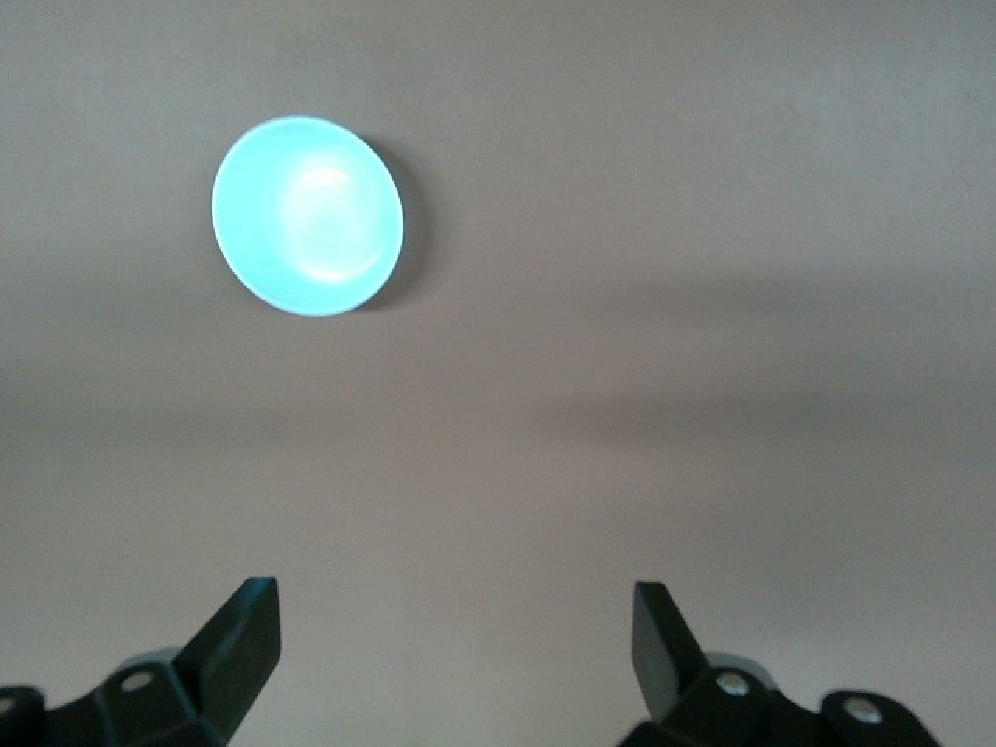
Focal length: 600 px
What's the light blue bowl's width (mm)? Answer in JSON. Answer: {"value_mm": 119}
